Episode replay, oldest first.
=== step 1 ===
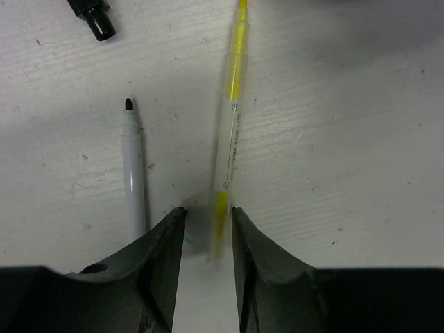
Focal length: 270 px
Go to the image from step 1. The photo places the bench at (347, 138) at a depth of 15.3cm.
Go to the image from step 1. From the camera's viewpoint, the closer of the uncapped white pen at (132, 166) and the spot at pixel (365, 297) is the spot at pixel (365, 297).
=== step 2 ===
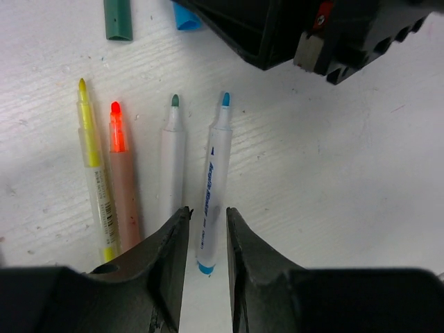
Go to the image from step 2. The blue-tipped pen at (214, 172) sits 16.3cm from the camera.
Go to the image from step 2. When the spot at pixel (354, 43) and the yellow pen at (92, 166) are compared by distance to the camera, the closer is the spot at pixel (354, 43).
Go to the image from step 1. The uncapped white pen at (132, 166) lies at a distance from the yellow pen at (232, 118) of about 5.7cm.
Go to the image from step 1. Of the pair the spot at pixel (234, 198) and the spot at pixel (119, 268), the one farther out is the spot at pixel (234, 198).
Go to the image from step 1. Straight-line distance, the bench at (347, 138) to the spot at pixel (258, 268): 10.9cm.
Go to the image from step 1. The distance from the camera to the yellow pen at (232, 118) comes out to 14.0cm.
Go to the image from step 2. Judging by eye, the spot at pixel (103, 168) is 14.8cm from the camera.
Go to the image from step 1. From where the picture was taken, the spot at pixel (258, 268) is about 7.3cm away.
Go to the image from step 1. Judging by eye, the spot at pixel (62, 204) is 14.3cm from the camera.
